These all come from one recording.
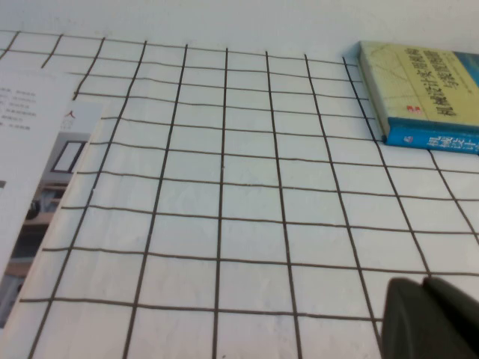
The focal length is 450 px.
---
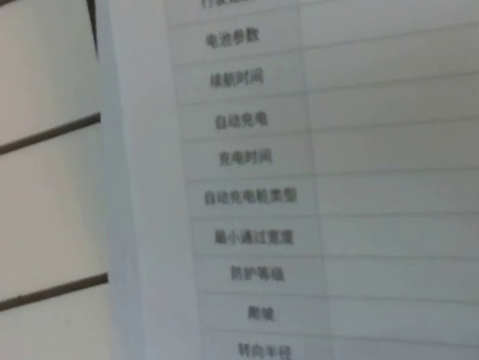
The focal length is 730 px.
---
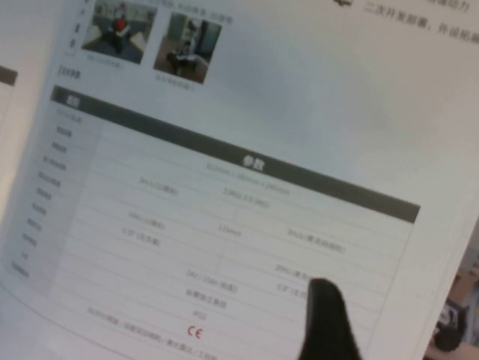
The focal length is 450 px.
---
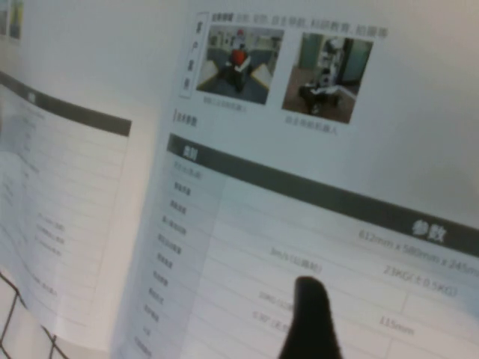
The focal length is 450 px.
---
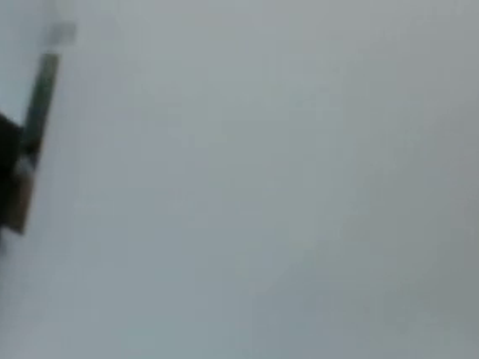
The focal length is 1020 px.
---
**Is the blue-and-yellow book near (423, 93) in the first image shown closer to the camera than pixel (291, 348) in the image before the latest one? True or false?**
false

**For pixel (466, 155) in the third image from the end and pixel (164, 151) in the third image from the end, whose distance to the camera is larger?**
pixel (164, 151) in the third image from the end

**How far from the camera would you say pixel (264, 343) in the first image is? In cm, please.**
26.7 cm

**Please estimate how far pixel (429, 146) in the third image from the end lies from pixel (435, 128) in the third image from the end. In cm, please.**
0.7 cm

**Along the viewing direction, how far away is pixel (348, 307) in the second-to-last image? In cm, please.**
16.1 cm

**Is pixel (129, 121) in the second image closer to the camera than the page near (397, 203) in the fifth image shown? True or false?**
false

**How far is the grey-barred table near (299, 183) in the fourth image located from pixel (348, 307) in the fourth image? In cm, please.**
4.8 cm

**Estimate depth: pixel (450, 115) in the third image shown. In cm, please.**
17.4 cm

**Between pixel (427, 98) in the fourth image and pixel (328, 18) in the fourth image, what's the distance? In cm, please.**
4.6 cm

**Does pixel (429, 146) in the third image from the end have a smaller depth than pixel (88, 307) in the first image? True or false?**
true

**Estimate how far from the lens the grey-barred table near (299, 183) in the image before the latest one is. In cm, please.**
17.2 cm

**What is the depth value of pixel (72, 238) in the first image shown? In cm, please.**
30.4 cm

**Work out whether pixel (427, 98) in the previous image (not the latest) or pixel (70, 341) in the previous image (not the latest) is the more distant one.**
pixel (70, 341) in the previous image (not the latest)

